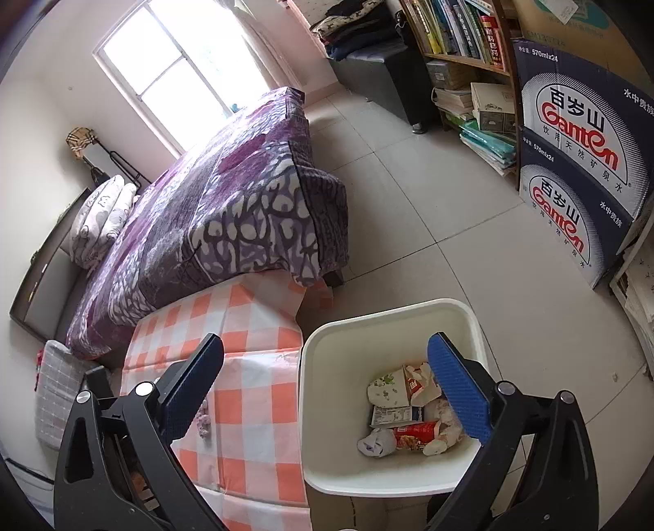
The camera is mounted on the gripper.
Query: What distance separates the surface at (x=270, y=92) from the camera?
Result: 135.3cm
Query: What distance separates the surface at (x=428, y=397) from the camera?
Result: 39.0cm
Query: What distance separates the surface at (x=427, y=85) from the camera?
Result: 75.4cm
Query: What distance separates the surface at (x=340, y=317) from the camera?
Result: 64.7cm
